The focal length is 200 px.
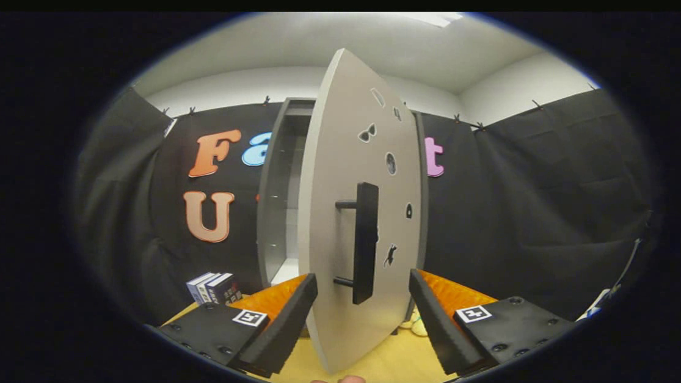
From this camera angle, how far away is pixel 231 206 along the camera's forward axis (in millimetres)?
906

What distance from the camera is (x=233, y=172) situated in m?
0.955

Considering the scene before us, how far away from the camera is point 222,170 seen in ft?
3.116

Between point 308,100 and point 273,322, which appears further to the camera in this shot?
point 308,100

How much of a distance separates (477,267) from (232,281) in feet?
4.061

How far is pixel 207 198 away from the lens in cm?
89.3

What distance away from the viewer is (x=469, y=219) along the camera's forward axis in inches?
37.06

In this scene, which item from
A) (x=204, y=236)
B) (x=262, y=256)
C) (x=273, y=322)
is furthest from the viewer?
(x=204, y=236)

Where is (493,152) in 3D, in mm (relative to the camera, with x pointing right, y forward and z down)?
(935, 954, -307)

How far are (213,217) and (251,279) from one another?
406mm

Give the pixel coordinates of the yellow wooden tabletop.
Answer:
[388, 364]

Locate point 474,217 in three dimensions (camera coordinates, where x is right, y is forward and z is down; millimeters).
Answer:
(756, 944, 159)

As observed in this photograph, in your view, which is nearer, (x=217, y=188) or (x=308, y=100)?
(x=308, y=100)

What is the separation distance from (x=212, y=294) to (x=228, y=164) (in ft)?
2.491

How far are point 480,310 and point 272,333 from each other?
101 millimetres

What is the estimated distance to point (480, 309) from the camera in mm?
63

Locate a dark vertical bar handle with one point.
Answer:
(366, 242)

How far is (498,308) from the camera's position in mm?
57

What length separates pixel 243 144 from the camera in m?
1.014

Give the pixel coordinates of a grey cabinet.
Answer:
(279, 187)
